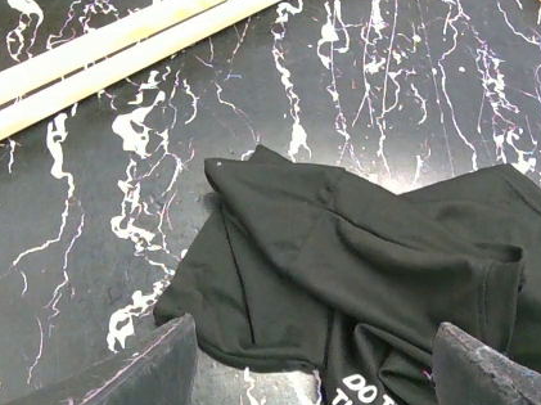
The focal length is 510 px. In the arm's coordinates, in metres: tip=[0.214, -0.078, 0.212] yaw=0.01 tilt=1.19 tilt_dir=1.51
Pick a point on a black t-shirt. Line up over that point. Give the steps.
Black t-shirt: at (315, 269)
Spot straight below the gripper: (261, 384)
Offset right in the image ≈ 0.031 m
Offset up in the image ≈ 0.074 m
Image right, in the arm's axes = (cos(yaw), sin(yaw)) = (cos(0.01), sin(0.01)) = (1.000, 0.010)
Image up, in the arm's axes = (-sin(yaw), cos(yaw)) = (-0.010, 1.000)
Move = offset right · image right + offset up · image up = 0.031 · (1.000, 0.010) + 0.074 · (-0.010, 1.000) = (0.030, 0.074) m
New position = tip + move = (0.214, -0.078) + (0.030, 0.074) = (0.244, -0.004) m
Distance to move = √(0.030² + 0.074²) = 0.080 m
Lined up to begin with (within 0.02 m)? 0.080 ≥ 0.02, so no
